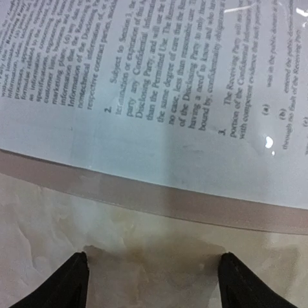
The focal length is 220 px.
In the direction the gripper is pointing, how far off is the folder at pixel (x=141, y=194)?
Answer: 0.015 m.
